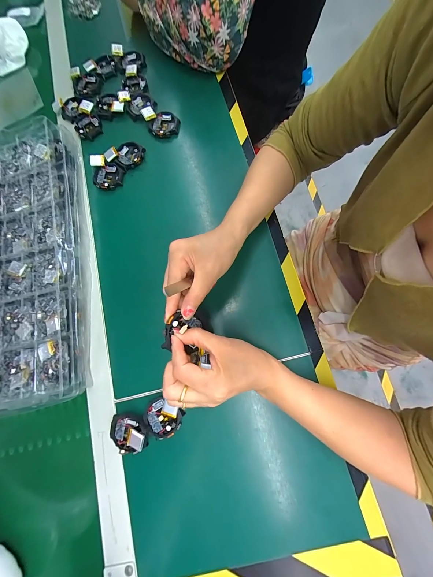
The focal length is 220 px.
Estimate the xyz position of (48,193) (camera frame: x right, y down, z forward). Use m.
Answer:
(-0.270, -0.152, 0.361)

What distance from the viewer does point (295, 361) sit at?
30.5 cm

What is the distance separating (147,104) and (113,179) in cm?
15.9

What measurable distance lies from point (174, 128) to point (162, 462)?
62.2 centimetres

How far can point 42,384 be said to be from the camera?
301 millimetres

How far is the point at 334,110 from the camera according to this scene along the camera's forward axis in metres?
0.237

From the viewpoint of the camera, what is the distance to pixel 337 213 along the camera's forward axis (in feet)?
1.631

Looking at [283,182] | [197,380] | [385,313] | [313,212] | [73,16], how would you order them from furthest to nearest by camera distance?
1. [313,212]
2. [73,16]
3. [283,182]
4. [385,313]
5. [197,380]

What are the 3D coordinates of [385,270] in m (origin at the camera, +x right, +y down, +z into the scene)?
(0.178, -0.019, 0.236)

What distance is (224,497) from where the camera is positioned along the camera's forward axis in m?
0.396

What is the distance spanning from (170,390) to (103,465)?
0.208 meters

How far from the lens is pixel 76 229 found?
37.1 cm

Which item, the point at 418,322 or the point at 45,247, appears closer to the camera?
the point at 418,322

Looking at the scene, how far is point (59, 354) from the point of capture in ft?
1.015

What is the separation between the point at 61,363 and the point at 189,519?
13.00 inches

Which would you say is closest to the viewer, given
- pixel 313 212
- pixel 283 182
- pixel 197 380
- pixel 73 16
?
pixel 197 380

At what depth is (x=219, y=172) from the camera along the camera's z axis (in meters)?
0.389

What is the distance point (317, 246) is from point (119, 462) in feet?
1.616

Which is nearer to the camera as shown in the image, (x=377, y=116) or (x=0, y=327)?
(x=377, y=116)

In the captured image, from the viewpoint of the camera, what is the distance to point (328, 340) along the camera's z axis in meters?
0.433

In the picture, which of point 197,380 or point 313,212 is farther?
point 313,212

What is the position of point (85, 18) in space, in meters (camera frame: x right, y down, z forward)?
(-0.276, -0.572, 0.474)

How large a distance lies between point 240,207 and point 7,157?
0.428 m
